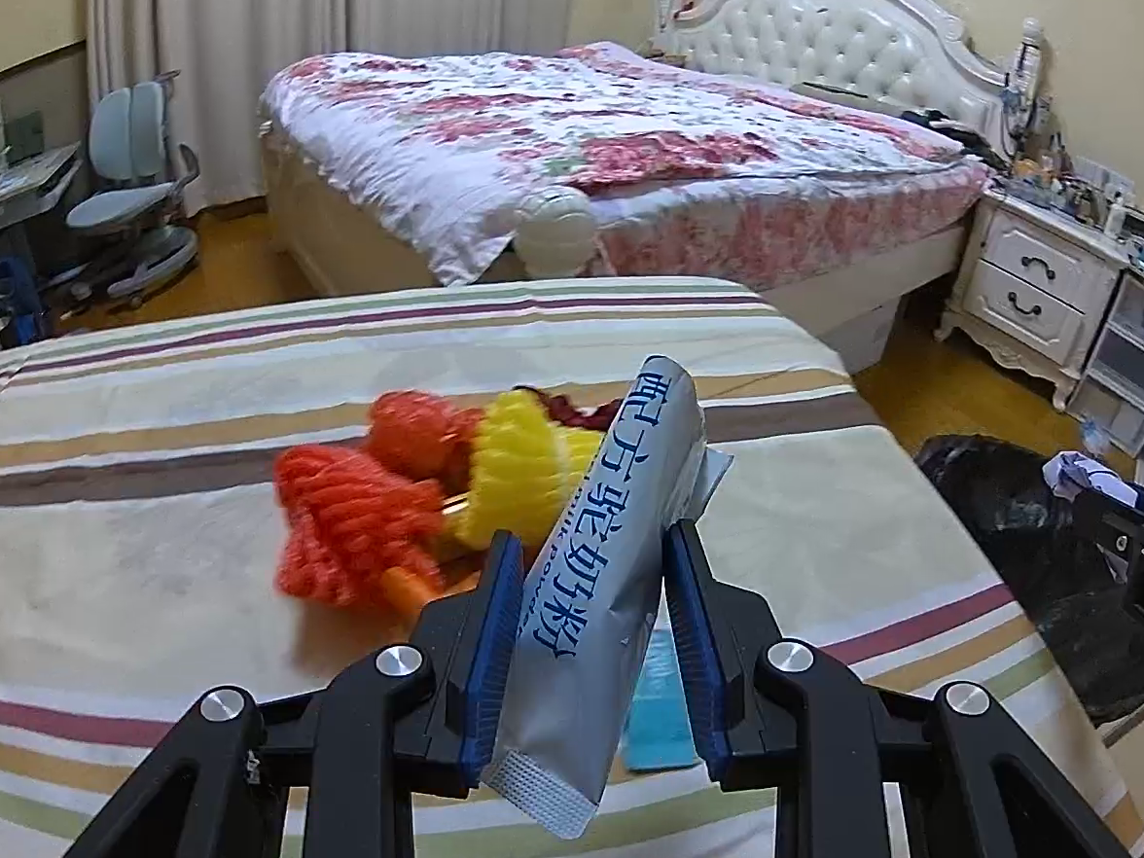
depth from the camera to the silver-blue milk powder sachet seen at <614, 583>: 0.11 metres
